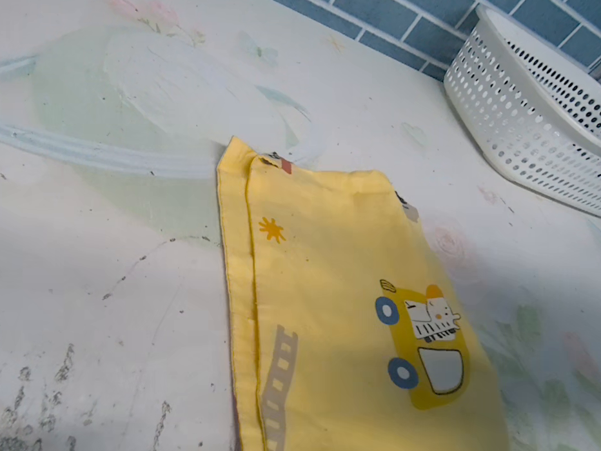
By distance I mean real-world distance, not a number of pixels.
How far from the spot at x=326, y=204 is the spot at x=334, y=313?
0.088 metres.
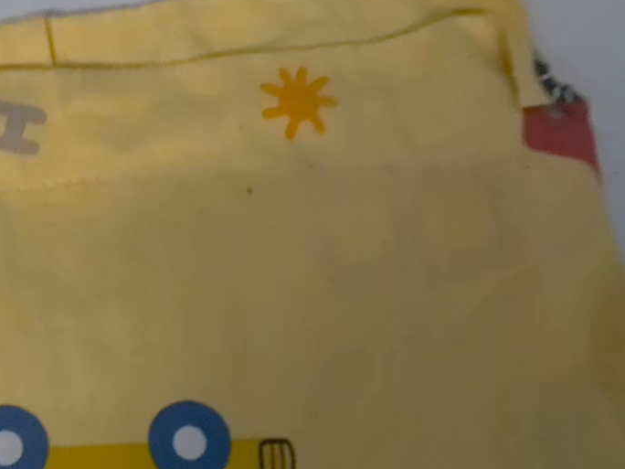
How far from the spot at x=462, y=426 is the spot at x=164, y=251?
0.082 metres.
